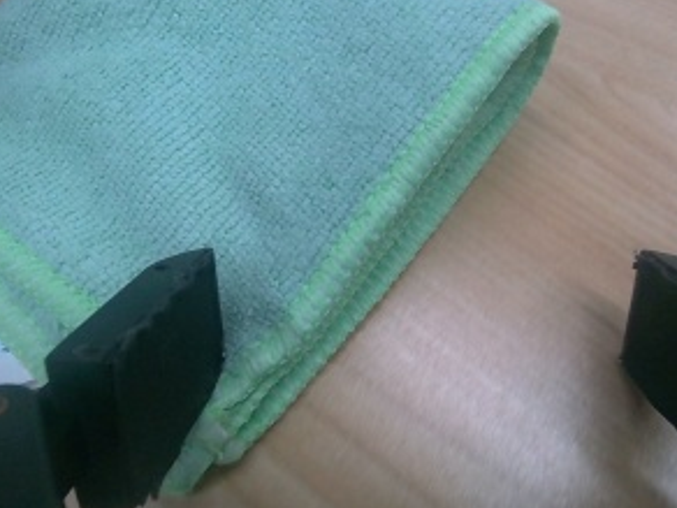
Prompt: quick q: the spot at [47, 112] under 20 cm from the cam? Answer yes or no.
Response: Yes

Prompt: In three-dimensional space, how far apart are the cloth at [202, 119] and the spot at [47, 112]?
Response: 36 mm

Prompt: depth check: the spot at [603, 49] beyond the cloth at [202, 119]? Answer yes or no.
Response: Yes

